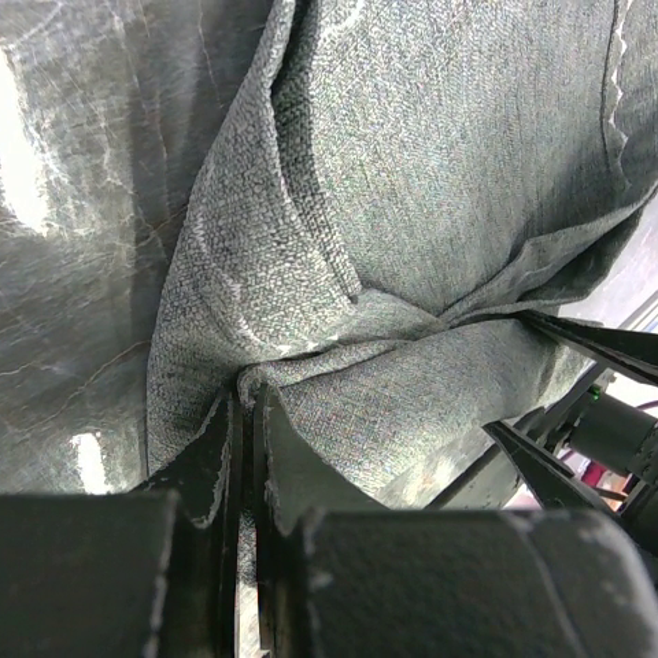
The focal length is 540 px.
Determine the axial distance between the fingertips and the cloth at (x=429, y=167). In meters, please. 0.067 m
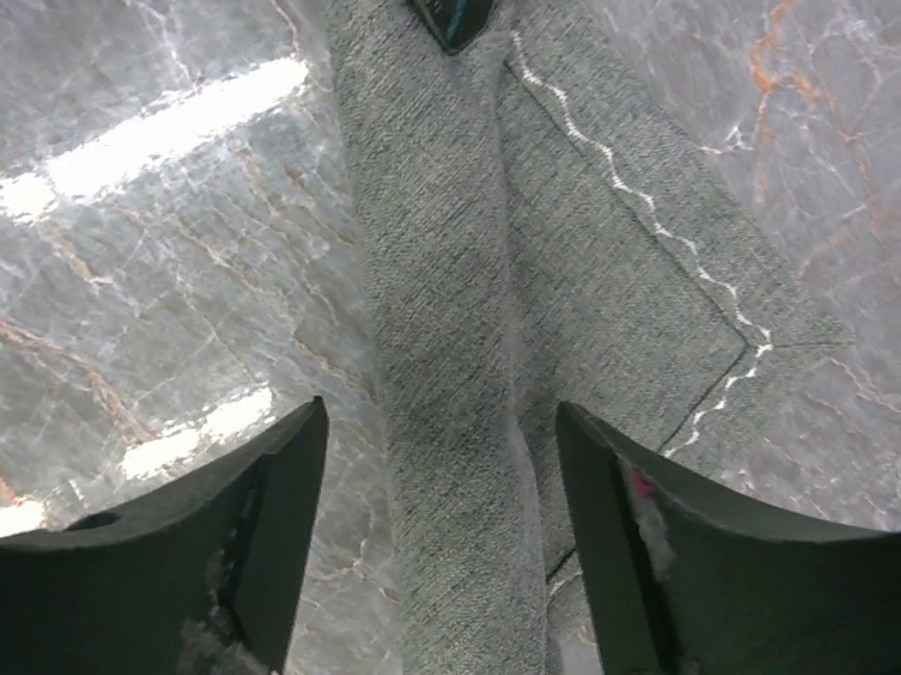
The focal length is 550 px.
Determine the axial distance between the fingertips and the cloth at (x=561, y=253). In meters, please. 0.061 m
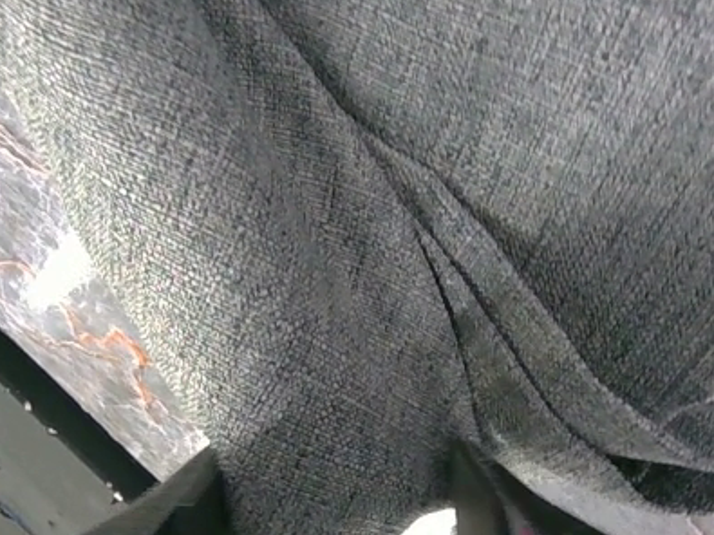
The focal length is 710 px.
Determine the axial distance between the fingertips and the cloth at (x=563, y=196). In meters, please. 0.028 m
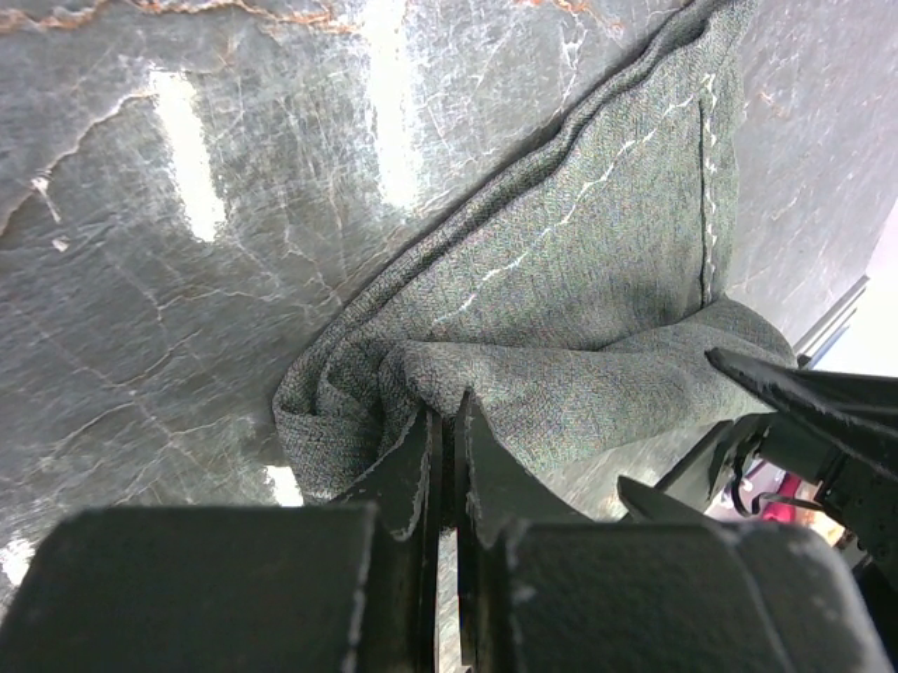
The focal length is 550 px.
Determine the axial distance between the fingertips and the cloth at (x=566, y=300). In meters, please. 0.055 m
